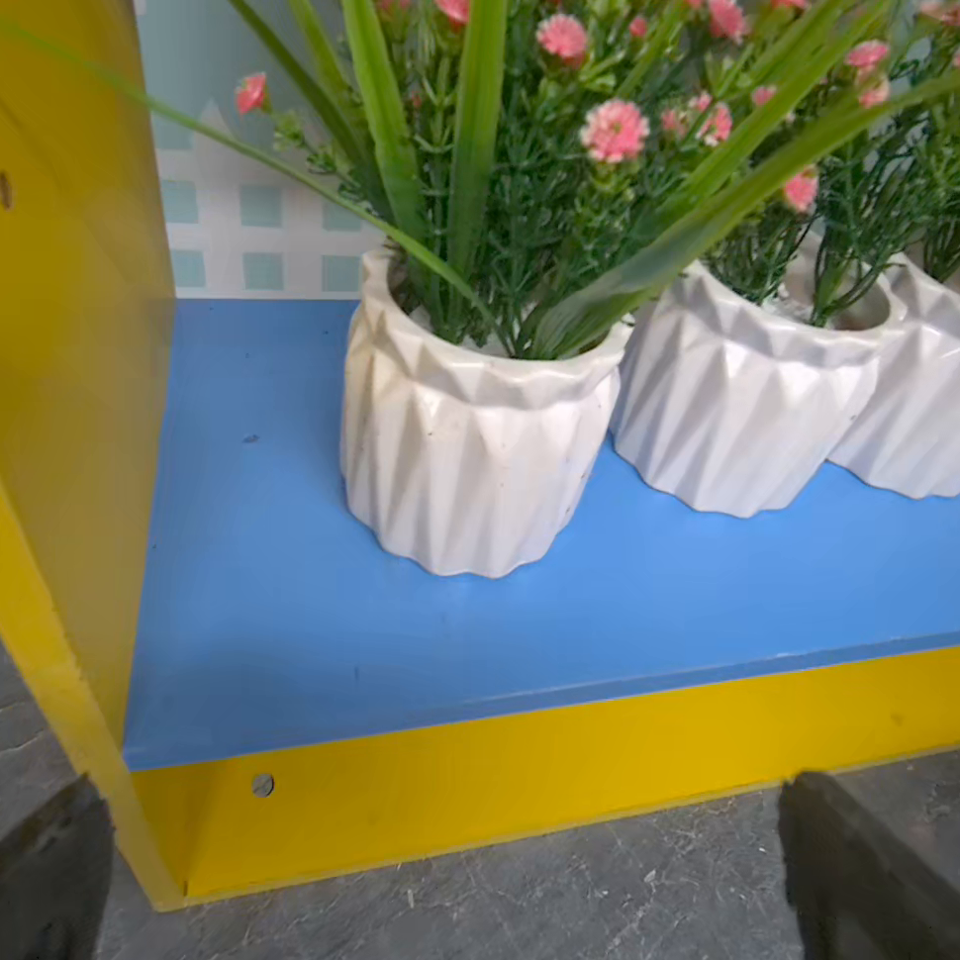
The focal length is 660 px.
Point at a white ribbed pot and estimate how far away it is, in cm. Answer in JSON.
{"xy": [467, 433], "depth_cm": 18.9}
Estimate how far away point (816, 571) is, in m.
0.254
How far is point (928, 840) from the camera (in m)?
0.334
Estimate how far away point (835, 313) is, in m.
0.241
